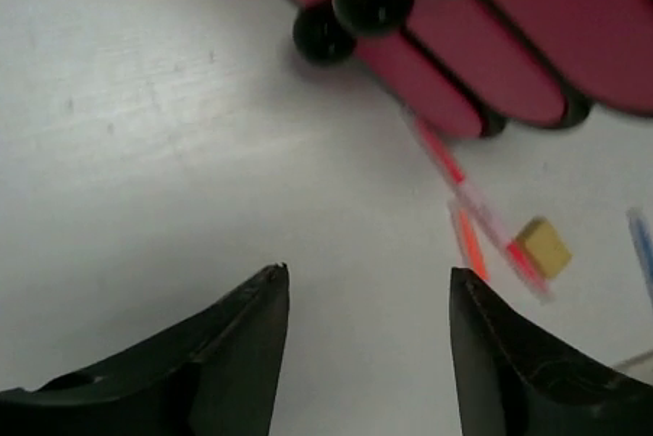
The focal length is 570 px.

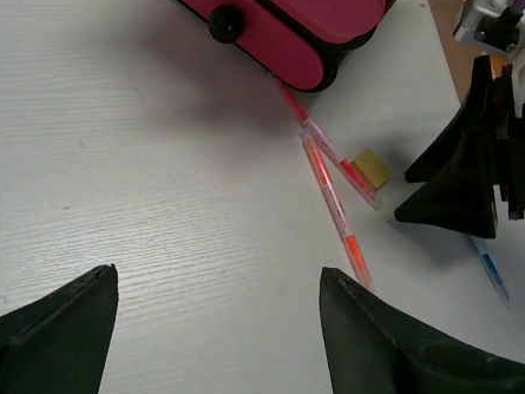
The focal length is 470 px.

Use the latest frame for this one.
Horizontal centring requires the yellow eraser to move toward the left.
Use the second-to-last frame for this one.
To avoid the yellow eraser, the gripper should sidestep left.
